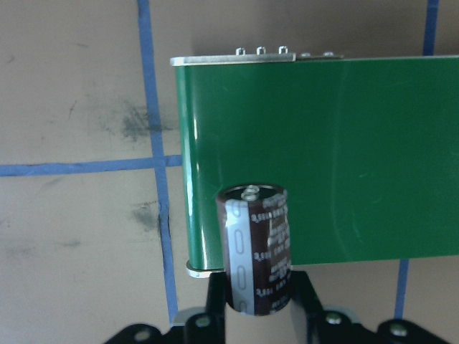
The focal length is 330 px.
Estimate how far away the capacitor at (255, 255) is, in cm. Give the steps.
Real size ≈ 5.6 cm
Edge pixels: (250, 184), (260, 314)
Size in the image = √((260 − 250)² + (314 − 184)²) = 130 px
Distance = focal length × real size / size in the image = 330 × 5.6 / 130 = 14.2 cm
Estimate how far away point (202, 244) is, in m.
0.254
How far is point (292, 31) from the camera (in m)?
0.282
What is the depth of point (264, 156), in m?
0.239
